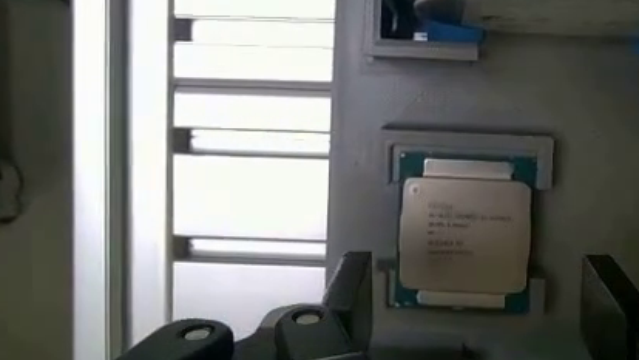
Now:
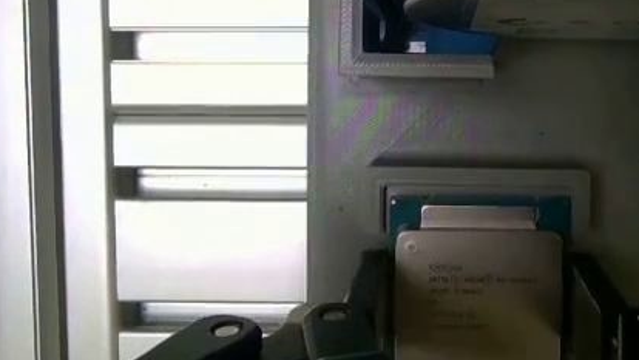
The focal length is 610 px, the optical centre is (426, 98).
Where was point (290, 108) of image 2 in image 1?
[319, 84]
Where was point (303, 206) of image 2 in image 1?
[326, 161]
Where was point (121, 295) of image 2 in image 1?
[176, 231]
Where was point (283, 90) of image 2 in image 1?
[312, 68]
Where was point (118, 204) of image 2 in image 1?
[175, 157]
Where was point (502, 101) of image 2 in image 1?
[487, 81]
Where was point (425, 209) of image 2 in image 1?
[427, 161]
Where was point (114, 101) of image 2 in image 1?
[176, 74]
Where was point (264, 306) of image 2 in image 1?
[293, 245]
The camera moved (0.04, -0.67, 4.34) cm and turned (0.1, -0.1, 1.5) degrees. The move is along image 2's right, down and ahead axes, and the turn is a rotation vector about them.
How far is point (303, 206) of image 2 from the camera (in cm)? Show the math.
In image 1: (326, 161)
Lens distortion: small
Without the rotation = (326, 161) rotated by (-0.1, 0.1, -1.5) degrees = (329, 165)
Disparity in y = 165 - 206 = -41 px
Pixels from centre = 165 - 98 = 67 px
Depth = (focal length * move down - pixels from centre * move ahead) / disparity = (610 * (-0.67) - 67 * 4.34) / (-41) = (-408.7 - 290.78) / (-41) = -699.48 / (-41) = 17.1 cm
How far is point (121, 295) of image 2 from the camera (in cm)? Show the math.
In image 1: (176, 231)
Lens distortion: small
Without the rotation = (176, 231) rotated by (-0.1, 0.1, -1.5) degrees = (181, 239)
Disparity in x = 181 - 121 = 60 px
Pixels from centre = 181 - 426 = -245 px
Depth = (focal length * move right - pixels from centre * move ahead) / disparity = (610 * 0.04 - (-245) * 4.34) / 60 = (24.4 - (-1063.3)) / 60 = 1087.7 / 60 = 18.1 cm
